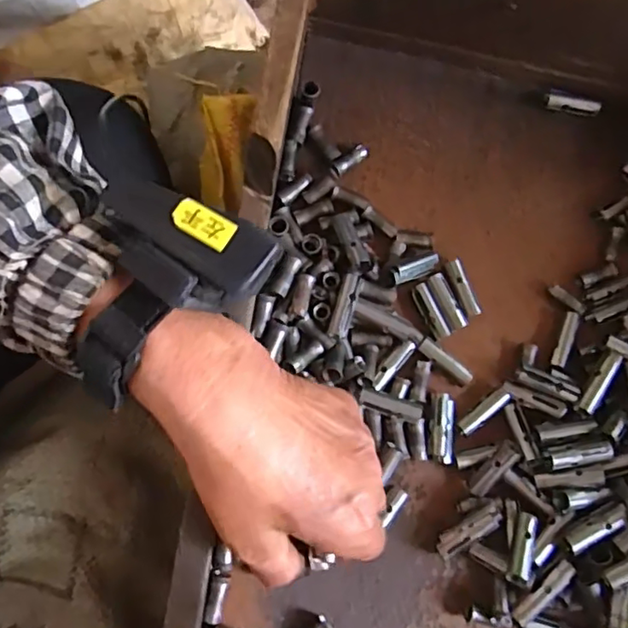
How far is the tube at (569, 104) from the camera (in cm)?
41.0
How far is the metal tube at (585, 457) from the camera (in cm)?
34.0
